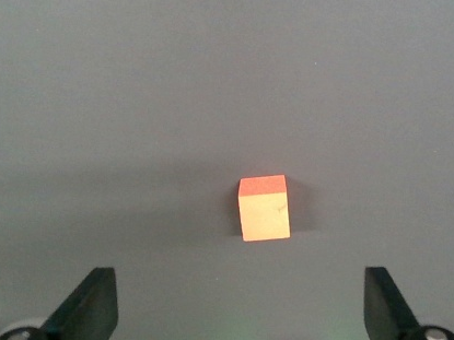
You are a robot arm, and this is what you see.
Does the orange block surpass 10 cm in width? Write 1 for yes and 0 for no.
0

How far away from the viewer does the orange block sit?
52.7 cm

